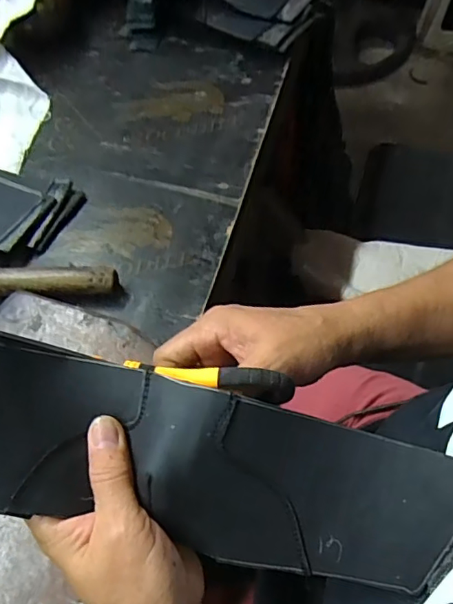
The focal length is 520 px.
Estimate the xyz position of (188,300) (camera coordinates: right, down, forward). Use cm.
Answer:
(-3.3, 0.7, 43.8)

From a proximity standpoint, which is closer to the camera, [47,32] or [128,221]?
[128,221]

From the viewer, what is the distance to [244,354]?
0.994 ft

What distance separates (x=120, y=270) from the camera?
0.456 metres

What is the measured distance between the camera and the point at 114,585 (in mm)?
207

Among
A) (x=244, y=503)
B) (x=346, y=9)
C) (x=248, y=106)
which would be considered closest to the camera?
(x=244, y=503)

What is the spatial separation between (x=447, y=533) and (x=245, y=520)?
0.099 meters

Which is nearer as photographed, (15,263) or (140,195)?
(15,263)

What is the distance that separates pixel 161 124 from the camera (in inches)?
21.90

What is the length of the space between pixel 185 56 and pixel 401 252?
0.361 metres

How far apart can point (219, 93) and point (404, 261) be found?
1.086 feet

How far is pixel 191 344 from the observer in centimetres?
31.5

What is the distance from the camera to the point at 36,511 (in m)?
0.222

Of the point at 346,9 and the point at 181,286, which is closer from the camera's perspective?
the point at 181,286

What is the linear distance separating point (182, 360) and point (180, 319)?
116 mm

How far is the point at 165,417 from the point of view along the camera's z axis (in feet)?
0.780

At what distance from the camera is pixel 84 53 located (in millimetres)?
608

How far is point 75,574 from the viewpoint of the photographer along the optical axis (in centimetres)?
21.1

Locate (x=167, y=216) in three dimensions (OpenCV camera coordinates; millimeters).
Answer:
(-55, -66, 494)

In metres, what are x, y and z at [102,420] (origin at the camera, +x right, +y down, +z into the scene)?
(-0.063, 0.062, 0.249)

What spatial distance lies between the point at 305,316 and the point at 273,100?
0.325 m

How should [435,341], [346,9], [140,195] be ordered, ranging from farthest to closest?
[346,9]
[140,195]
[435,341]

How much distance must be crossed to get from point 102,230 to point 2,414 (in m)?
0.268
